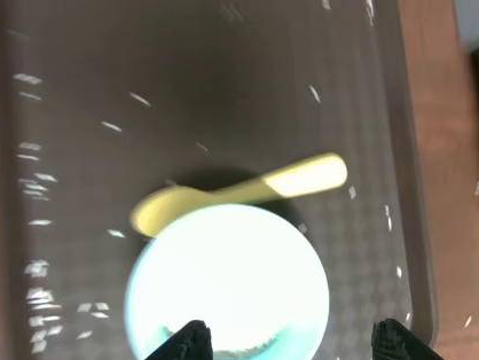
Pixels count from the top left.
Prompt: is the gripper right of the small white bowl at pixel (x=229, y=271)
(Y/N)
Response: Y

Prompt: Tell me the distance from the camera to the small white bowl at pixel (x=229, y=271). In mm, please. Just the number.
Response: 266

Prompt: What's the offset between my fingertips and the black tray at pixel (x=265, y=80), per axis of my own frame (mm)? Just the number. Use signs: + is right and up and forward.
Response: [-19, +33, +233]

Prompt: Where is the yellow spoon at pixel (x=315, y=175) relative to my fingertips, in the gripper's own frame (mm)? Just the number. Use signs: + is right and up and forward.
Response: [+21, -34, +201]

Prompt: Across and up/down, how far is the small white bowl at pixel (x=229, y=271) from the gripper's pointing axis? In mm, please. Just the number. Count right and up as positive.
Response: [-42, -86]

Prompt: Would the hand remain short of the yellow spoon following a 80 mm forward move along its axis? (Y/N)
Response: Y

